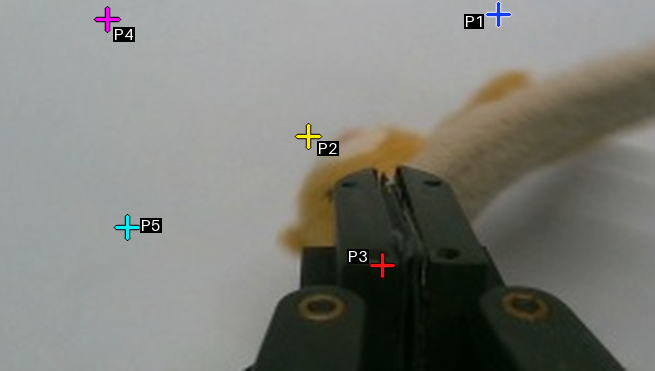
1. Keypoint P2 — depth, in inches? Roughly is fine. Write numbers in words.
Nine inches
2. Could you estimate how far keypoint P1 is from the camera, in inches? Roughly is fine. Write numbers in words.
Ten inches
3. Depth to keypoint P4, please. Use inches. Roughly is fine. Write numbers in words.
Twelve inches
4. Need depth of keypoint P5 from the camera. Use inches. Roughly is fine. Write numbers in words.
Nine inches
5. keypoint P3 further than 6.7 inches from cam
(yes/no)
No
